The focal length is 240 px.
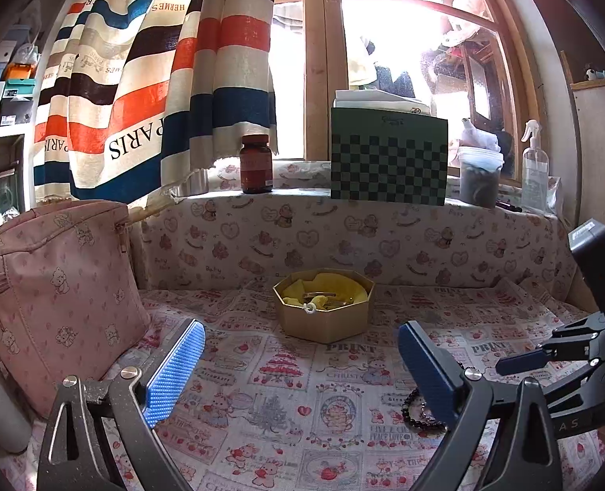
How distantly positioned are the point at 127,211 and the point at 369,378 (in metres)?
0.33

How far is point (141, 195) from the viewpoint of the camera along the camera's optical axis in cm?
39.7

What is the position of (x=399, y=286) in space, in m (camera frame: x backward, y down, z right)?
(-0.388, 0.069, 0.165)

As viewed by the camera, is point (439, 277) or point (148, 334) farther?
point (439, 277)

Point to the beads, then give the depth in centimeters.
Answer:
(416,412), 15.2 centimeters

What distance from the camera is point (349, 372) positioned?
203mm

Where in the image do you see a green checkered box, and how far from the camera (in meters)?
[388,162], 0.312 meters

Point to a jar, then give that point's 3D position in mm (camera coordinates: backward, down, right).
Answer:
(478,178), at (-339, -122, 314)

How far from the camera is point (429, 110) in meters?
0.30

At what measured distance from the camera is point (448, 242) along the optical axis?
357mm

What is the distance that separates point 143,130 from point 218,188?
0.21 metres

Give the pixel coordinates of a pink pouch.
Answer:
(54, 297)

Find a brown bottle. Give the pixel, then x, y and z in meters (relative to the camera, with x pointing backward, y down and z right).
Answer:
[256,163], at (-0.386, -0.137, -0.077)

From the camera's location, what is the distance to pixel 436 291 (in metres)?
0.37

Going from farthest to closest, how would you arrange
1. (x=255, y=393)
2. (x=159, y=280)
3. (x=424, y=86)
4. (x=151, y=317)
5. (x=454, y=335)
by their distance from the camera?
(x=424, y=86) > (x=159, y=280) > (x=151, y=317) > (x=454, y=335) > (x=255, y=393)

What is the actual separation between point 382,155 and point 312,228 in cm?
15.6

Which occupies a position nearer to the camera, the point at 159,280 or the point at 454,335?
the point at 454,335

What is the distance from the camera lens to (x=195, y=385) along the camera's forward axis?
18.3cm

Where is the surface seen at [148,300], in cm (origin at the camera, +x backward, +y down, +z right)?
(-32.4, 8.6, -24.5)

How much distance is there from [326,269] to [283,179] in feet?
0.72

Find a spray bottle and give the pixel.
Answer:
(535, 175)

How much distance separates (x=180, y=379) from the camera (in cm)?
7.6

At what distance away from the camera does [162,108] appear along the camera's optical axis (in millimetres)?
360
